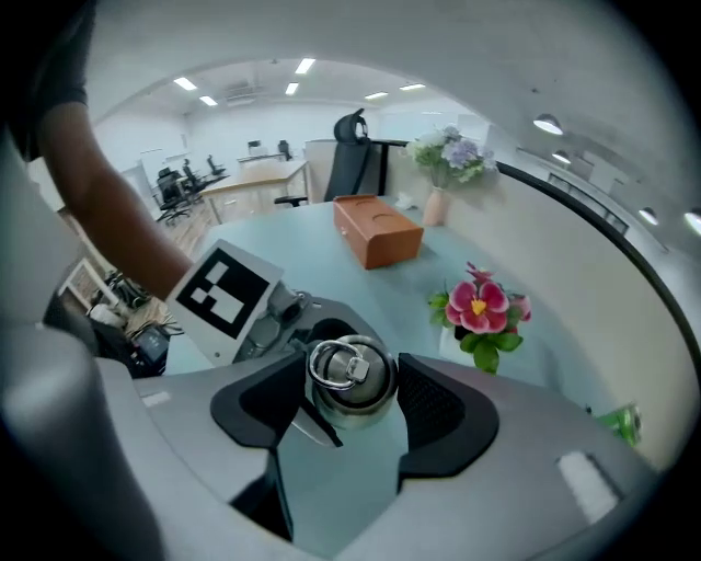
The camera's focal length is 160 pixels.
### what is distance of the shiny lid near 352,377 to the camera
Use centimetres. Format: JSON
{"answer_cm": 8.3}

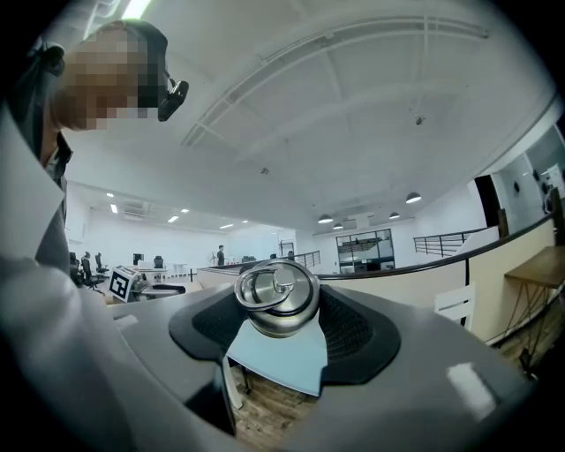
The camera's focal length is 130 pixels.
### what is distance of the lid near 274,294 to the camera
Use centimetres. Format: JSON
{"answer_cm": 8.9}

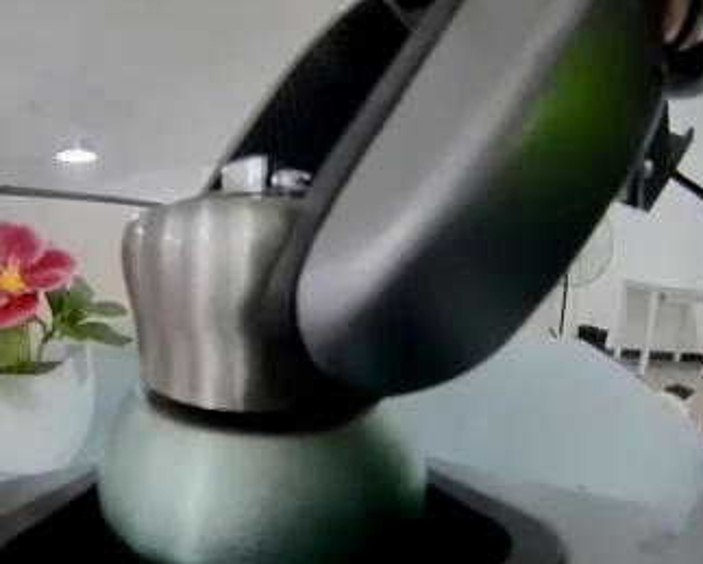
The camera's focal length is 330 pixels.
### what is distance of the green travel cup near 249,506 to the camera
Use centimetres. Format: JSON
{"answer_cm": 5.8}

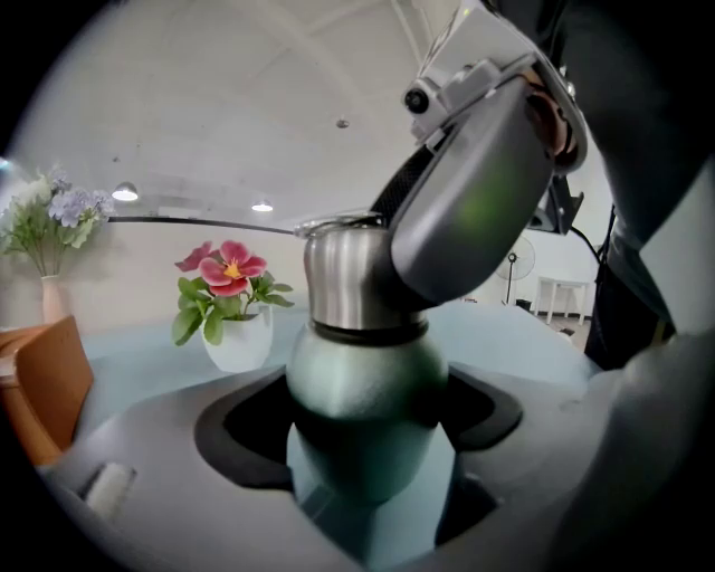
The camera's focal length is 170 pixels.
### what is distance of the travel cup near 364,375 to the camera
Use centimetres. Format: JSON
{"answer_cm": 6.4}

